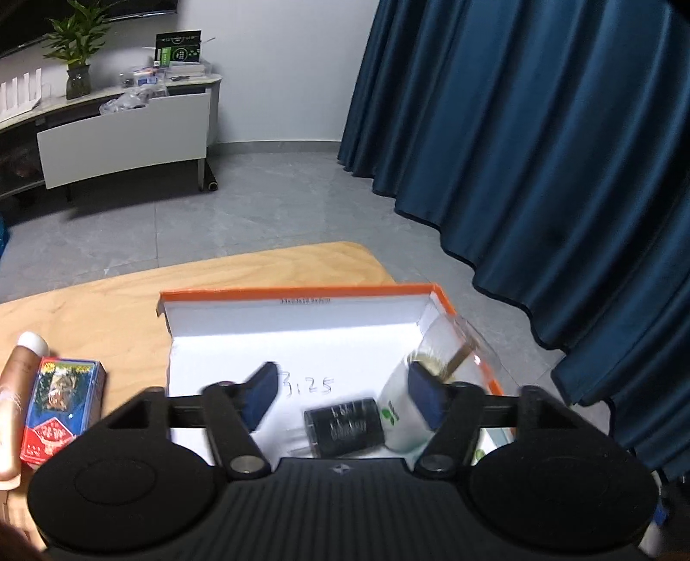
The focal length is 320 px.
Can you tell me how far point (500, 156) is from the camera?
893 millimetres

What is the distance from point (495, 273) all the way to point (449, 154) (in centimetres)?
48.7

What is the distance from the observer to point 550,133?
27.88 inches

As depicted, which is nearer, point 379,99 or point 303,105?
point 379,99

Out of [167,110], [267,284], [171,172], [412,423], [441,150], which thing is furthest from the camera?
[171,172]

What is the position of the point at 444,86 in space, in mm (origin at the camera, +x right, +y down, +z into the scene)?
(364, -765, 956)

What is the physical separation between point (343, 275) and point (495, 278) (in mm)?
833

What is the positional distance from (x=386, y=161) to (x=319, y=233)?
1.692ft

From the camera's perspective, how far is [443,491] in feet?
0.17

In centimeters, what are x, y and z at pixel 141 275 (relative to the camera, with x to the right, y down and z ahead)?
(-20.2, -2.1, 27.5)

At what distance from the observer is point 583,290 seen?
764 millimetres

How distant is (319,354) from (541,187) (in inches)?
34.28

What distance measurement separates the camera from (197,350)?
0.752 ft

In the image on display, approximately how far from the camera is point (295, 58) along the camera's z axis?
1.21m

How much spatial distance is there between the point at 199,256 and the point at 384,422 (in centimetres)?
84.7

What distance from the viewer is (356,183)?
4.840 feet

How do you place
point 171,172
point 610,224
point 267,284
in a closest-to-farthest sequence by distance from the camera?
point 267,284, point 610,224, point 171,172

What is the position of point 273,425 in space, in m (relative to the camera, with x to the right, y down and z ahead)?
(-0.048, 0.087, 0.202)

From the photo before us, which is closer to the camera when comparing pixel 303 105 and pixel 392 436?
pixel 392 436

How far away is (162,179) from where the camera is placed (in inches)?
45.72

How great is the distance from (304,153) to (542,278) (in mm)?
1344

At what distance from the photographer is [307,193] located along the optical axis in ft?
4.25

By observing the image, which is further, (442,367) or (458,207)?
(458,207)
